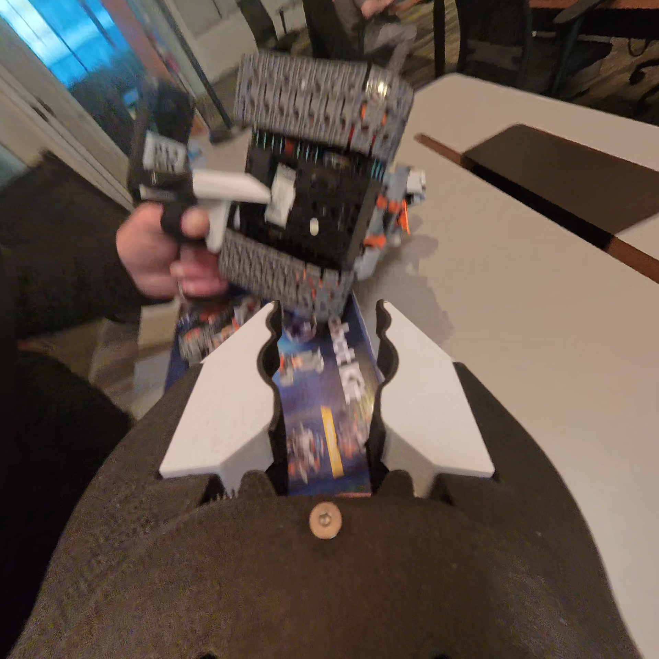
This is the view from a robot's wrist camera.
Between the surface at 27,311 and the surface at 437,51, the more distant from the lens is the surface at 437,51.
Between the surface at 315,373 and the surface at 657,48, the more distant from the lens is the surface at 657,48.
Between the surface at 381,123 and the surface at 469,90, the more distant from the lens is the surface at 469,90.
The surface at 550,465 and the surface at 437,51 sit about three hundred sixty-six centimetres from each other.
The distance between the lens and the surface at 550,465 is six centimetres.
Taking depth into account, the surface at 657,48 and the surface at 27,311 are three hundred forty-nine centimetres apart.
